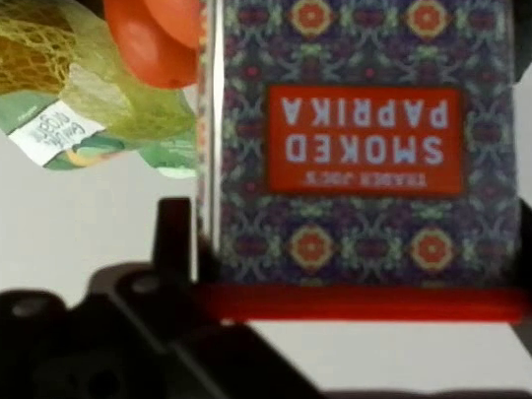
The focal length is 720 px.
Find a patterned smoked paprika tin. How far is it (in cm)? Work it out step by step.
Pixel: (358, 176)
Endpoints: (198, 99), (511, 99)
Span in pixels = 511 − 198 = 313 px
Real span ≈ 6.1 cm
Distance = focal length × real span / span in pixels = 720 × 6.1 / 313 = 14.0 cm
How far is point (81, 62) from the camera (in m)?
0.37
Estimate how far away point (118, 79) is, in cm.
37.2
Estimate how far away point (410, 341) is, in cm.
53.2
